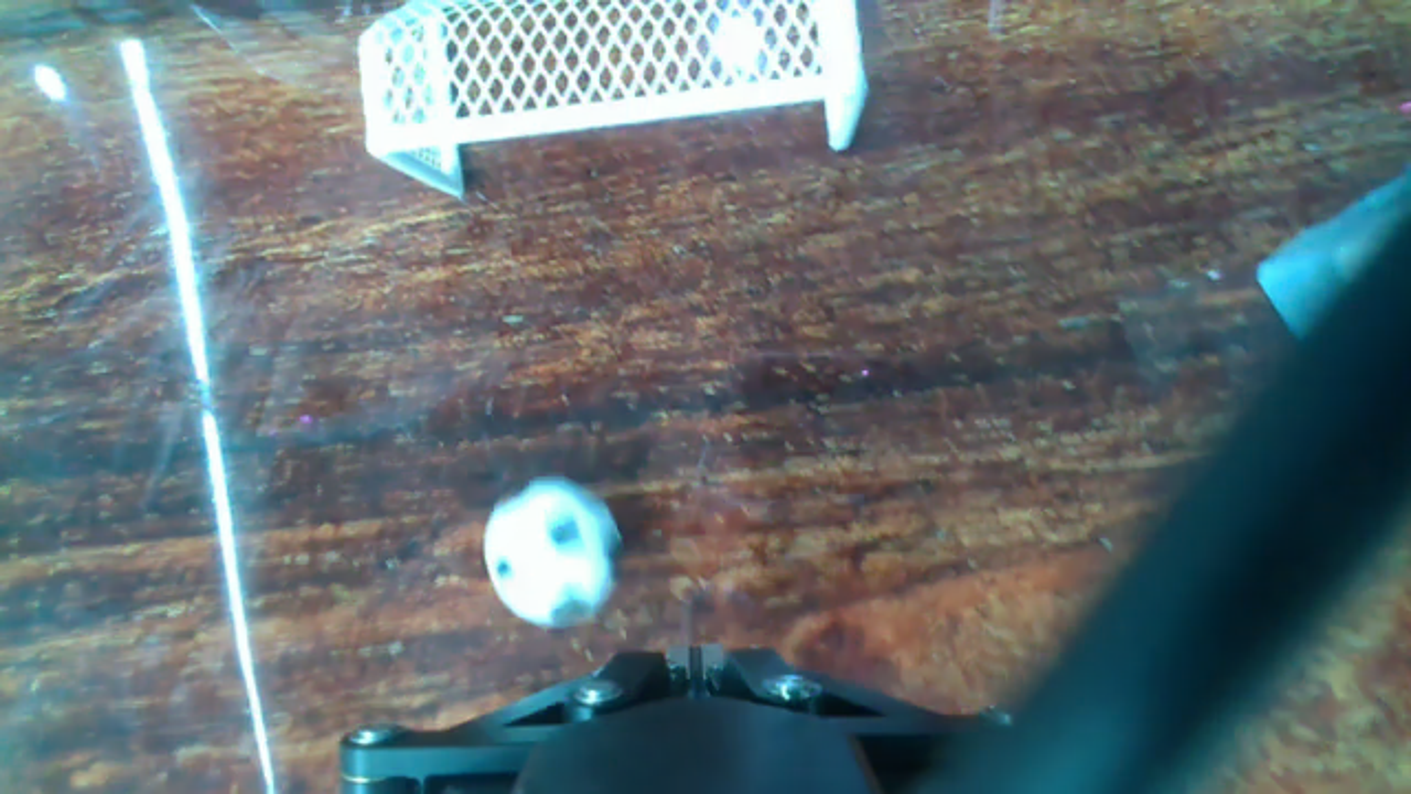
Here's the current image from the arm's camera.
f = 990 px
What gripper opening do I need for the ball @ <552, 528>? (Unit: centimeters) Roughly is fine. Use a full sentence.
A gripper closing on the ball @ <552, 528> needs an opening of about 4 cm.
